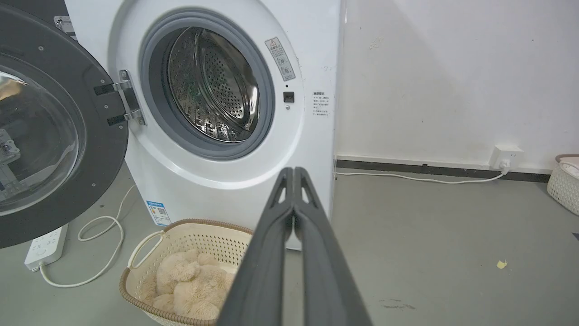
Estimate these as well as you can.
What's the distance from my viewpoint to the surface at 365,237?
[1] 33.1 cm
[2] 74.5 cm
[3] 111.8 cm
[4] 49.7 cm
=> [2] 74.5 cm
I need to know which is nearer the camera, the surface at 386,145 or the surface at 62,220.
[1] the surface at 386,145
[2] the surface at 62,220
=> [2] the surface at 62,220
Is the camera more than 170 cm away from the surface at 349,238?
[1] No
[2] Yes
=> [1] No
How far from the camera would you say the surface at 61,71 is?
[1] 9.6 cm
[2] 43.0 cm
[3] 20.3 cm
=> [2] 43.0 cm
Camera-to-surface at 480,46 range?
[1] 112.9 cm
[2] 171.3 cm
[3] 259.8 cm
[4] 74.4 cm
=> [4] 74.4 cm
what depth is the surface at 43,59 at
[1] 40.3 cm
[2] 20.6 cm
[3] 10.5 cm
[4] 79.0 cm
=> [1] 40.3 cm
